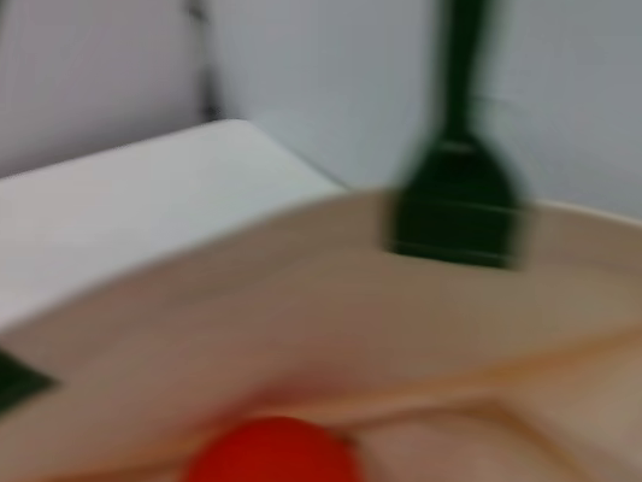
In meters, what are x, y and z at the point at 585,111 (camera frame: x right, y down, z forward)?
(0.137, -0.067, 0.373)

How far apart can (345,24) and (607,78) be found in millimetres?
253

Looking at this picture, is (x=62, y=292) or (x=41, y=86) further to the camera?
(x=41, y=86)

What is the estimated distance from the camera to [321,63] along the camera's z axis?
611 mm

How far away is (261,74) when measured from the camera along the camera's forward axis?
727 millimetres

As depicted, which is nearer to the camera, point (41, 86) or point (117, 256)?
point (117, 256)

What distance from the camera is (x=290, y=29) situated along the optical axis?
64.3 centimetres

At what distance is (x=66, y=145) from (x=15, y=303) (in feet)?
0.937

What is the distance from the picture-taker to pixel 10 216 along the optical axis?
0.648 metres

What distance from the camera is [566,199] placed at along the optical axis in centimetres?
40.5

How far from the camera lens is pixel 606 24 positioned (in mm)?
346

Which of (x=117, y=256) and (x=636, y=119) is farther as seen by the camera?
(x=117, y=256)

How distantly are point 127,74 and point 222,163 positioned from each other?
0.163m

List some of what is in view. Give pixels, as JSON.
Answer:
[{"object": "orange", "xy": [270, 472]}]

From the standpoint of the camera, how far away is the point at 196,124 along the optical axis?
2.811 ft

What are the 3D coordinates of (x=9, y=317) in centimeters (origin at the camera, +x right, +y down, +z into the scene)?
(-21.4, 5.3, 51.7)

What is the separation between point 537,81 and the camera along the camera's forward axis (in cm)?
39.5

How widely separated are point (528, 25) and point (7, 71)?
0.522 m
